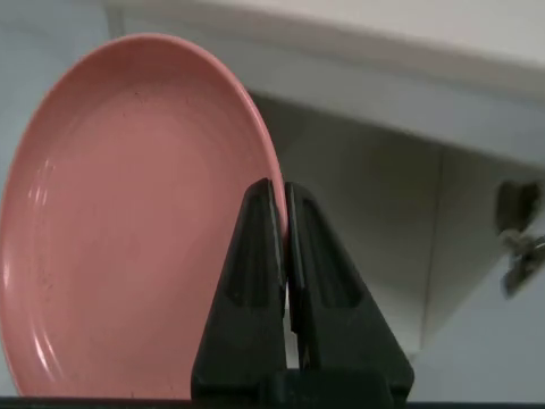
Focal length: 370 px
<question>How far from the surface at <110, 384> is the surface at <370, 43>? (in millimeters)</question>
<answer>Just about 224 millimetres.</answer>
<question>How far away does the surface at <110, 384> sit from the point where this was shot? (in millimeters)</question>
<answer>About 164 millimetres from the camera.</answer>
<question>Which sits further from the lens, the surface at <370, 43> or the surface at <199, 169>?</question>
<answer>Farther: the surface at <370, 43></answer>
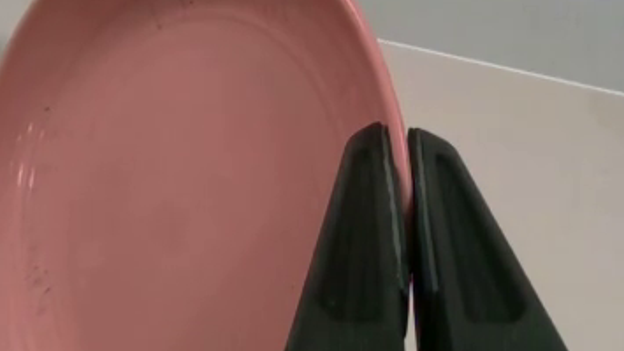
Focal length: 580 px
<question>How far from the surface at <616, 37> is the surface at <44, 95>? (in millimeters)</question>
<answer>Just about 750 millimetres.</answer>
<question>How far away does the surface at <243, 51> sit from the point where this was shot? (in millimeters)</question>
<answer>About 163 millimetres from the camera.</answer>
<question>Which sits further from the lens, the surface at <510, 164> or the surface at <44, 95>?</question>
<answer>Farther: the surface at <510, 164></answer>
